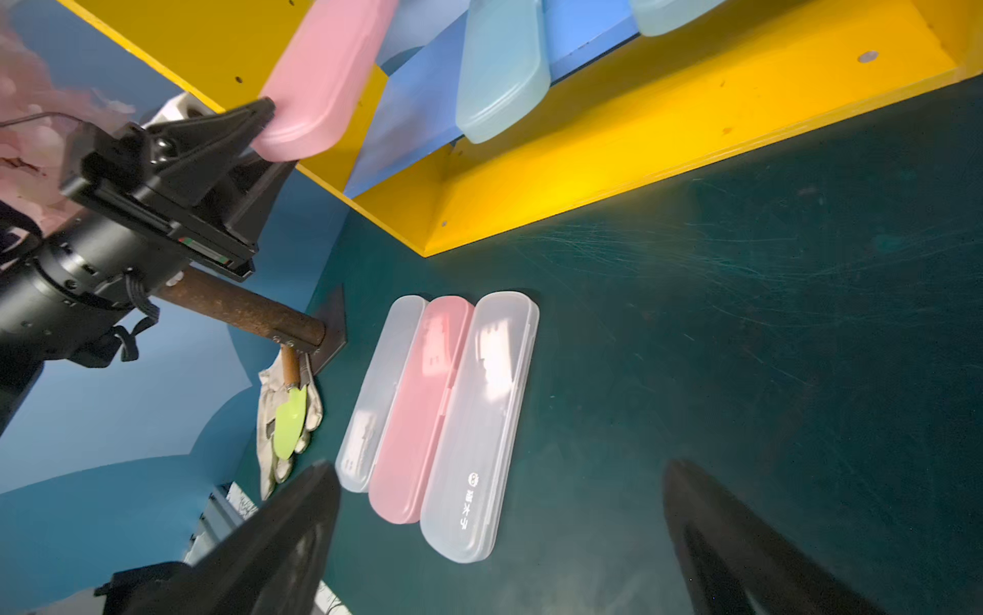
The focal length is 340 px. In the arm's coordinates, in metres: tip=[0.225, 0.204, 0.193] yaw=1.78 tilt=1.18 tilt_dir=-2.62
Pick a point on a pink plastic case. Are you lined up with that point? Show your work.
Pink plastic case: pixel (397, 485)
Going straight down, the gripper lands at: (670, 521)
Gap right in the picture ≈ -0.246 m
Gap up in the picture ≈ 0.034 m
Picture right, in the arm's axes = (cos(yaw), sin(yaw)) = (cos(1.78), sin(1.78)) = (-0.208, 0.978)
Picture up, in the arm's axes = (-sin(yaw), cos(yaw)) = (-0.978, -0.208)
Move = gap right · picture right + gap up · picture up = -0.246 · (-0.208, 0.978) + 0.034 · (-0.978, -0.208) = (0.018, -0.248) m
New position = tip + move = (0.225, 0.204) + (0.018, -0.248) = (0.243, -0.044) m
Distance to move = √(0.018² + (-0.248)²) = 0.249 m
Lined up (within 0.02 m)? 0.249 ≥ 0.02, so no
